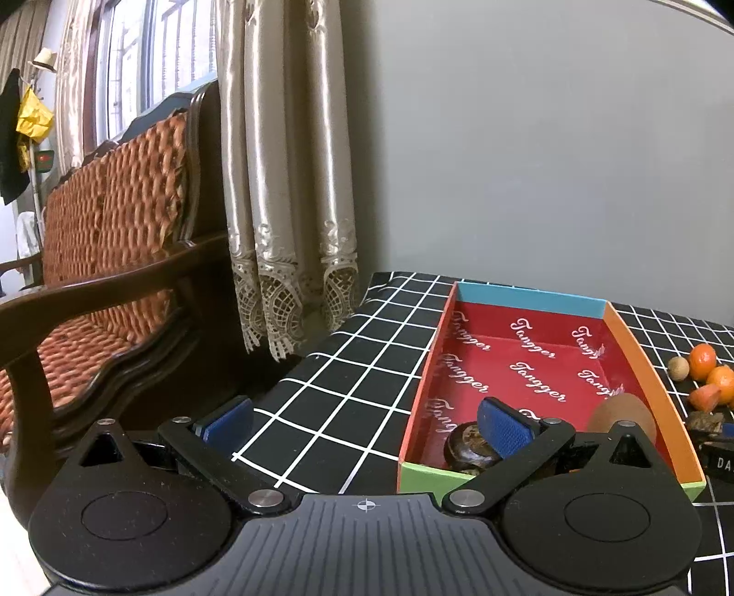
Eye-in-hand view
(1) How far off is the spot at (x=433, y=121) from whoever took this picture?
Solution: The depth is 471 mm.
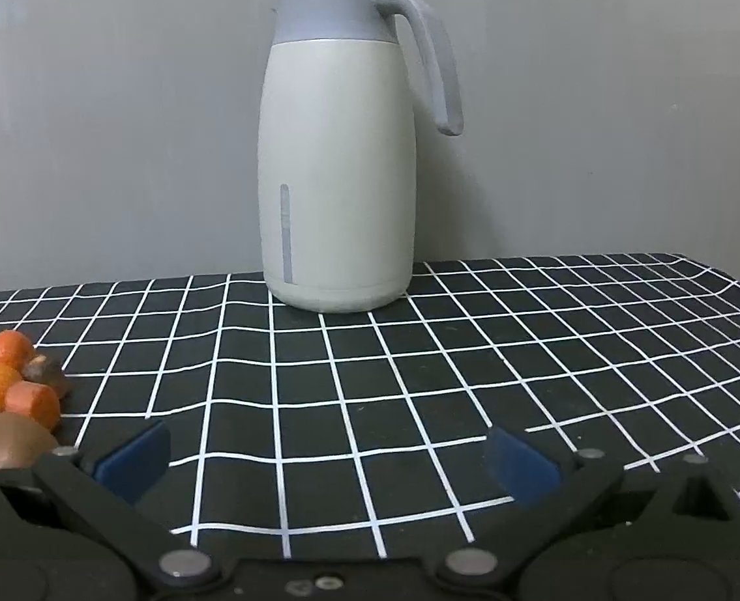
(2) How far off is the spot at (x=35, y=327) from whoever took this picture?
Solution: The depth is 330 mm.
